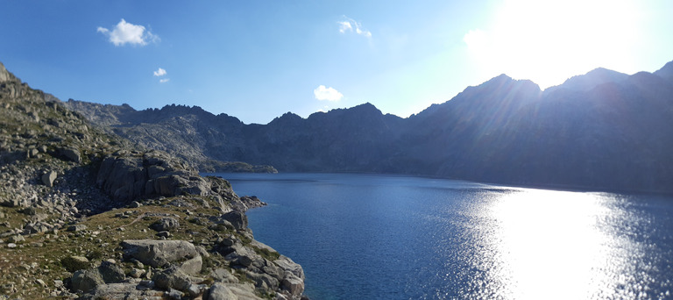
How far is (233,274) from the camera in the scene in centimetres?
2577

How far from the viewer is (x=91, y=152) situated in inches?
2466

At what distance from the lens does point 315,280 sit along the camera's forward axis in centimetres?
4069

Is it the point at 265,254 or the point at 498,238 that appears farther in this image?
the point at 498,238

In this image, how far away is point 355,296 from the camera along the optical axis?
3659 cm

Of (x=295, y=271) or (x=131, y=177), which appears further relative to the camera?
(x=131, y=177)

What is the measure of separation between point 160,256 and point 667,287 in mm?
60199

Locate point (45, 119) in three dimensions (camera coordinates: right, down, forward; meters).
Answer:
(-60.31, -6.26, 66.56)

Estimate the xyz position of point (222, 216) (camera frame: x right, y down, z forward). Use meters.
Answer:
(-15.41, 8.92, 43.34)

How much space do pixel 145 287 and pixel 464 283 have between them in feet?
122

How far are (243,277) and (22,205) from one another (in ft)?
101

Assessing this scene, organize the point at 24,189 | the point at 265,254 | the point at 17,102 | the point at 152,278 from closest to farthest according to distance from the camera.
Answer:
the point at 152,278, the point at 265,254, the point at 24,189, the point at 17,102

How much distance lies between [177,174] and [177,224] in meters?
32.4

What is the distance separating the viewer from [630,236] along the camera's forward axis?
231 feet

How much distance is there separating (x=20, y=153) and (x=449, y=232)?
7955 cm

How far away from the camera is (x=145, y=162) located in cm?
6462

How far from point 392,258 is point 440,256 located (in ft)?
27.2

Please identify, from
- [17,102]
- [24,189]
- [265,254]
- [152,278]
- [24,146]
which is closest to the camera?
[152,278]

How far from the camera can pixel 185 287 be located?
1819 centimetres

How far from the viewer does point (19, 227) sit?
99.4ft

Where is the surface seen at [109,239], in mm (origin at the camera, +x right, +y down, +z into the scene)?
(-18032, 7122, 25500)

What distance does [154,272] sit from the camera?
21609mm

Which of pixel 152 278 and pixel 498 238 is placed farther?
pixel 498 238
